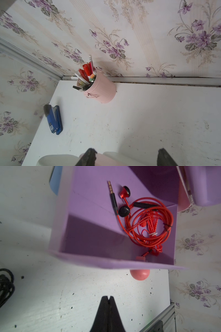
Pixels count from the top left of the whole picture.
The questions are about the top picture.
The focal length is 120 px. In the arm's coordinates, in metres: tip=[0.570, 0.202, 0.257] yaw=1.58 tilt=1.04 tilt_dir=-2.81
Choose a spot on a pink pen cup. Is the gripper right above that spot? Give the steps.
Pink pen cup: at (102, 90)
Where the gripper would land: (171, 156)
Gap right in the picture ≈ -0.184 m
Gap up in the picture ≈ 0.187 m
Picture right, in the arm's axes = (cos(yaw), sin(yaw)) = (cos(1.58), sin(1.58)) = (-0.009, 1.000)
Picture up, in the arm's axes = (-sin(yaw), cos(yaw)) = (-1.000, -0.009)
Move = gap right × picture right + gap up × picture up = -0.184 × (-0.009, 1.000) + 0.187 × (-1.000, -0.009) = (-0.185, -0.186) m
Target = tip + move = (0.570, 0.202) + (-0.185, -0.186) = (0.385, 0.016) m
Distance to move = √((-0.185)² + (-0.186)²) = 0.262 m
Lined up (within 0.02 m)? 0.262 ≥ 0.02, so no
